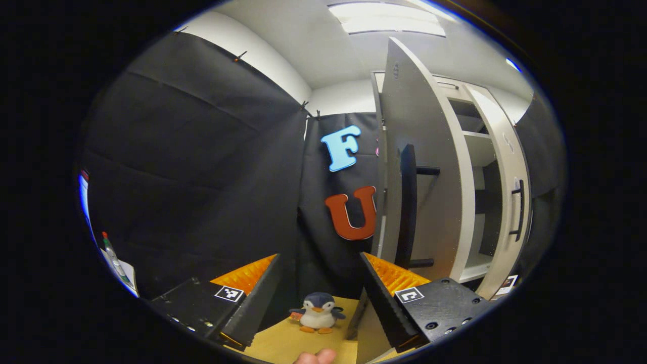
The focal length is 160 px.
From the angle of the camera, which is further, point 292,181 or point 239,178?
point 292,181

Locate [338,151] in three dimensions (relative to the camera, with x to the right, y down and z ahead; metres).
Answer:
(0.085, -0.283, 1.187)

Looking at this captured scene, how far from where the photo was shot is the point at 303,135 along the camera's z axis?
1.210 m

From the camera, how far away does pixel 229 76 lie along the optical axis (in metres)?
0.403

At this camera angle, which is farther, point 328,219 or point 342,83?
point 342,83

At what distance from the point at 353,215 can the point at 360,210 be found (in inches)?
2.48

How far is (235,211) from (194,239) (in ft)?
0.792

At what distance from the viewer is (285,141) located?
3.179ft

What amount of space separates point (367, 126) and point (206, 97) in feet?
3.664

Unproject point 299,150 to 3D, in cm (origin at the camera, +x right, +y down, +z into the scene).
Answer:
(-19.9, -28.2, 115.4)

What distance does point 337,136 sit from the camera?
1.213 m

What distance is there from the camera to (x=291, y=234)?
102.7 centimetres

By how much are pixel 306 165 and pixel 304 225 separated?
49.1cm

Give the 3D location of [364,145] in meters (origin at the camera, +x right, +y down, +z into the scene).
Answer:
(0.277, -0.331, 1.149)

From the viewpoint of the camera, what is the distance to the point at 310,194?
3.702 feet

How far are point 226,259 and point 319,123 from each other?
1285 millimetres

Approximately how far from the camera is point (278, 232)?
90.1 centimetres

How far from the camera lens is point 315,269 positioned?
1.006m

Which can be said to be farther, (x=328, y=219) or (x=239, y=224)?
(x=328, y=219)

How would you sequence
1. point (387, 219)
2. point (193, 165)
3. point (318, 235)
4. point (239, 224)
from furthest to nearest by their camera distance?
1. point (318, 235)
2. point (239, 224)
3. point (193, 165)
4. point (387, 219)

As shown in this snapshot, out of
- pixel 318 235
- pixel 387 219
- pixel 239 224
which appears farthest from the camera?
pixel 318 235

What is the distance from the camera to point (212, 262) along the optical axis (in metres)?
0.454

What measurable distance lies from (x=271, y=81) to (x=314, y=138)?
0.667 meters
